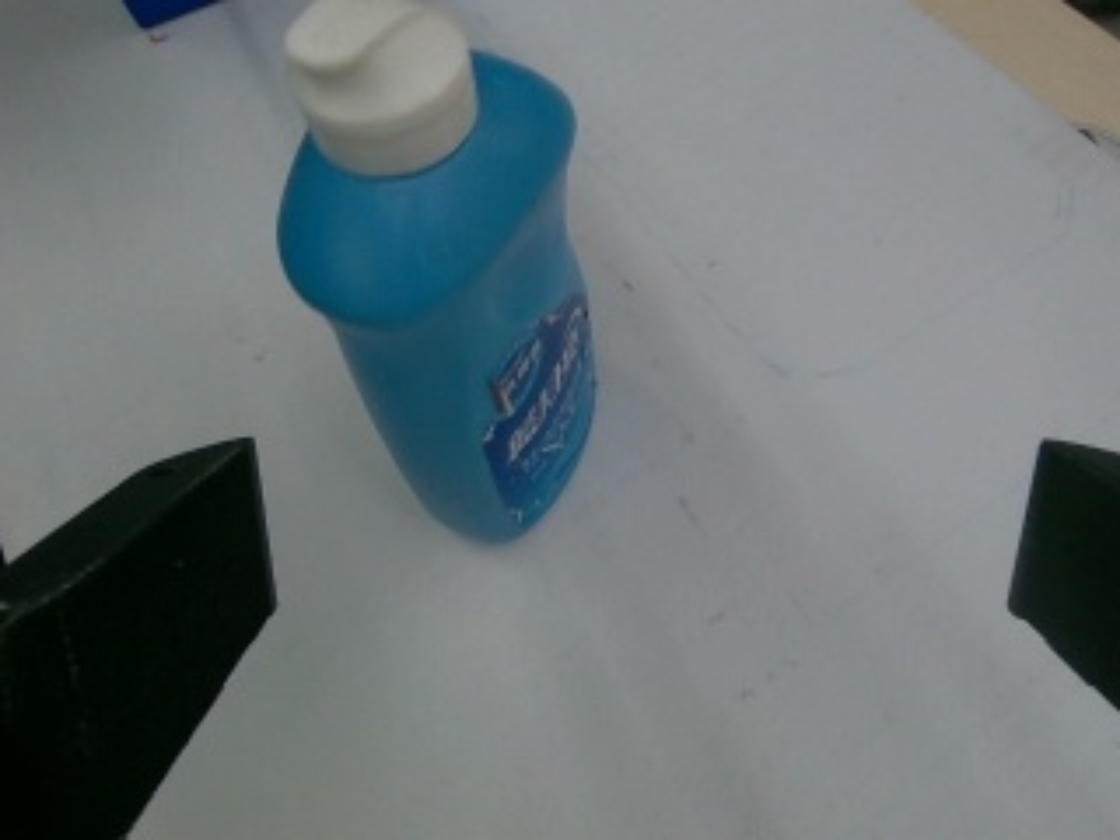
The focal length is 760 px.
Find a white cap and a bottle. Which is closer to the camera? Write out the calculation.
White cap: at (376, 50), depth ≈ 13.6 cm
Bottle: at (425, 243), depth ≈ 15.6 cm
Compare the depths: 13.6 < 15.6
Closer: white cap
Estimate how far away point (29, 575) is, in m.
0.063
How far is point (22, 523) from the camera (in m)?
0.304
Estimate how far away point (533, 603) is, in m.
0.278
